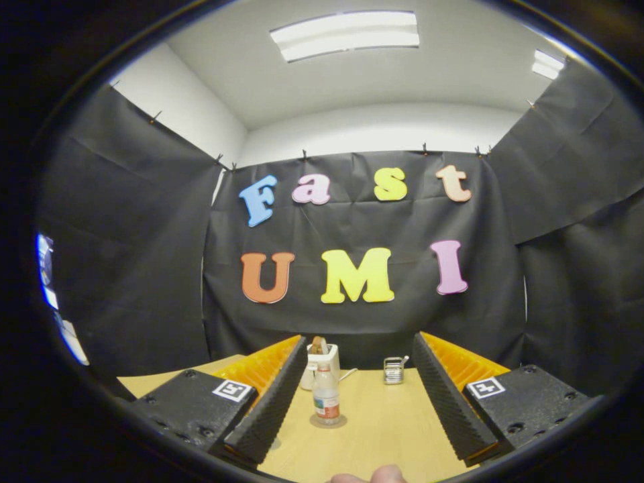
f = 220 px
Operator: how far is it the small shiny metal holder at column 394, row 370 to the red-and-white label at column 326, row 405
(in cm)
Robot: 35.5
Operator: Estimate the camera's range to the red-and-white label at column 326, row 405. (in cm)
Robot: 36.4
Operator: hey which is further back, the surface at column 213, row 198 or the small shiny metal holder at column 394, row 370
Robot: surface at column 213, row 198
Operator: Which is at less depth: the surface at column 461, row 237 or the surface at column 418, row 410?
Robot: surface at column 418, row 410
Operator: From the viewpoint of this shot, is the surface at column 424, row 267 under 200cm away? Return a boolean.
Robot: true
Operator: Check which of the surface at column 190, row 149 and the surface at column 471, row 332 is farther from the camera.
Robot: surface at column 190, row 149
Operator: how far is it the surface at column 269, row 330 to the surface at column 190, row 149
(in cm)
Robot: 160.1
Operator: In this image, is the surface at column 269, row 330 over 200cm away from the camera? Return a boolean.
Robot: false
